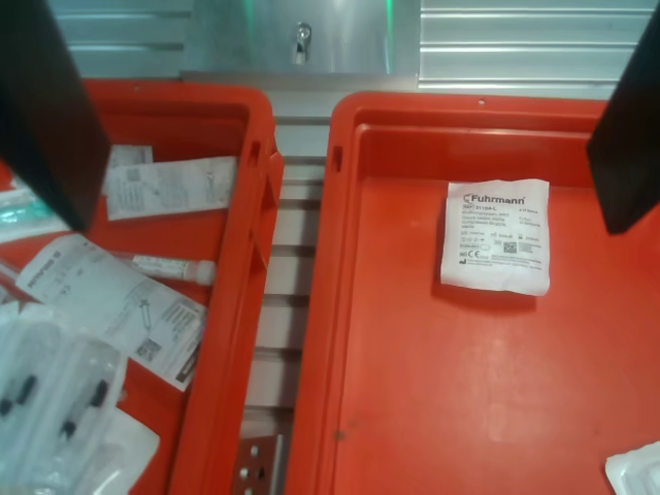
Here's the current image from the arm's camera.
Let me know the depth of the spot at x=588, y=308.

I'd say 16.9 inches.

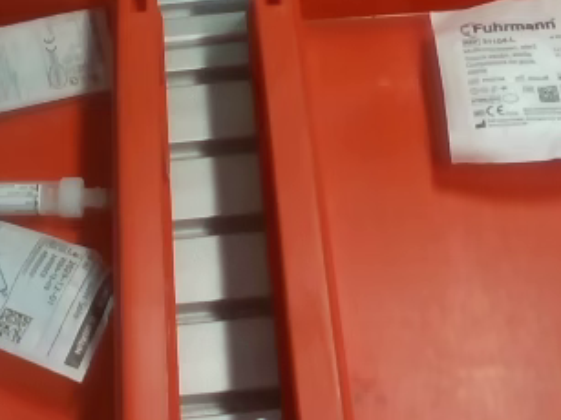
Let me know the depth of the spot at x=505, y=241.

I'd say 19.3 inches.

